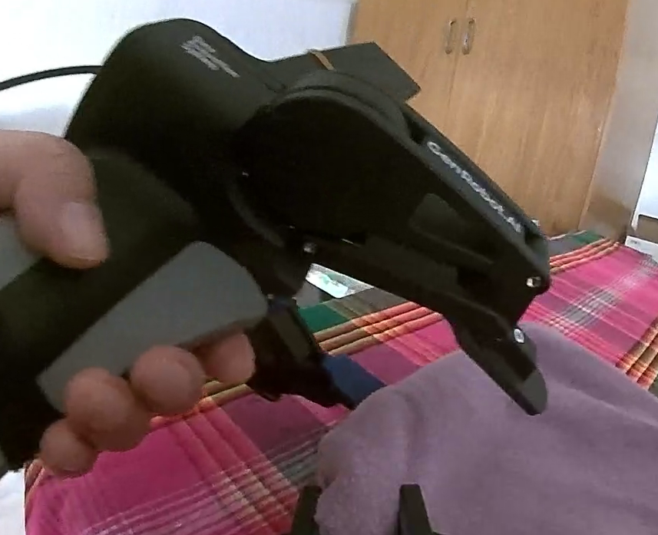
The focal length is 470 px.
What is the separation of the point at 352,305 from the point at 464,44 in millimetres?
1027

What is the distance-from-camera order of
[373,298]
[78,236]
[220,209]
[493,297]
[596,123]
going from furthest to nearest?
[596,123] → [373,298] → [493,297] → [220,209] → [78,236]

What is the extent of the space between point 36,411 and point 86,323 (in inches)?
0.82

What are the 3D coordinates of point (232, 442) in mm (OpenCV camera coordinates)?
(-44, 76, 197)

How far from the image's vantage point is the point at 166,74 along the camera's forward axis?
0.092 m

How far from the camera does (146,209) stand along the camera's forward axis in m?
0.105

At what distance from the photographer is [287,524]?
157 millimetres

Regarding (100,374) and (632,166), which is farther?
(632,166)

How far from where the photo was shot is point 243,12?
1.165 meters

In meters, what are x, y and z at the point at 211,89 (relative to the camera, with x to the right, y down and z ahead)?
(-0.025, -0.040, 0.096)

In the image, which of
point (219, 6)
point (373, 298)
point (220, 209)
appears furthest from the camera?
point (219, 6)

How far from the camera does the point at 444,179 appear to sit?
108 millimetres

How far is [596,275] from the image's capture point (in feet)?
1.528

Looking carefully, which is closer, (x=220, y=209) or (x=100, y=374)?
(x=100, y=374)

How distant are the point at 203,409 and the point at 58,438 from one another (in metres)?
0.138

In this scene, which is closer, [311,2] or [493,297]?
[493,297]

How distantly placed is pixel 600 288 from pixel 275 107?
1.458 feet

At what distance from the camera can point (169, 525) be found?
15.0 centimetres

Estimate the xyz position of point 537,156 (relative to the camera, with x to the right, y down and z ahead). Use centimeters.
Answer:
(47.4, -28.1, 101.4)

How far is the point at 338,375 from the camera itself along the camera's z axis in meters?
0.192

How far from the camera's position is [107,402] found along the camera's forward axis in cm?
8.6

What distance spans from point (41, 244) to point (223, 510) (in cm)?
12.5

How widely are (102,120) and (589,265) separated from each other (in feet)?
1.757
